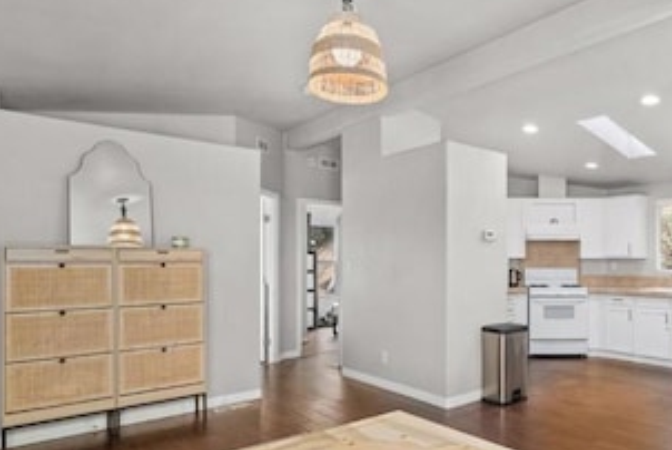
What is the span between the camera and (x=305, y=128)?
6444 mm

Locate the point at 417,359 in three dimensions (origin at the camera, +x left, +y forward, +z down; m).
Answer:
(-0.80, 4.81, 1.25)

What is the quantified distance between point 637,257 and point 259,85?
527cm

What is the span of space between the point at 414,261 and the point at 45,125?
9.70 feet

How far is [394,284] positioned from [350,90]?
109 inches

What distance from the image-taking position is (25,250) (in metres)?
4.31

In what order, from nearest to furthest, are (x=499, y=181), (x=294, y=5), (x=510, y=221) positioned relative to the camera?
(x=294, y=5), (x=499, y=181), (x=510, y=221)

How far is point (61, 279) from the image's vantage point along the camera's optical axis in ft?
14.3

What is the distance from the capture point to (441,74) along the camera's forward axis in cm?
426

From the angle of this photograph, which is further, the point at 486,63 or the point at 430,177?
the point at 430,177

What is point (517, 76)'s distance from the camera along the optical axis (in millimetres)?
4106

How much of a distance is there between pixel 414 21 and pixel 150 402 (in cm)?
346

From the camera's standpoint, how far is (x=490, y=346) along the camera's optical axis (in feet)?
14.9

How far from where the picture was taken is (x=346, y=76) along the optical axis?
8.42 ft

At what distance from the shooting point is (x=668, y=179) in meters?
6.60

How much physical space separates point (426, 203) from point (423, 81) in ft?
3.45

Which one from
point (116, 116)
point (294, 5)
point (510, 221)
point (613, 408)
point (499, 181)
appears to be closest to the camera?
point (294, 5)

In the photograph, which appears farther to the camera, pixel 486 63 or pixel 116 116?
pixel 116 116

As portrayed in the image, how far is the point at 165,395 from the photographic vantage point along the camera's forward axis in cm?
459

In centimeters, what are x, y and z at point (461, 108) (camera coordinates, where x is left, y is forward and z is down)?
(-127, 509, -113)

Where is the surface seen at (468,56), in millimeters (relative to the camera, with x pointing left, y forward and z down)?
(-1037, 3950, -1261)

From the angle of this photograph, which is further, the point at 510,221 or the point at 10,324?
the point at 510,221

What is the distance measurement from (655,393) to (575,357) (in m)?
1.91
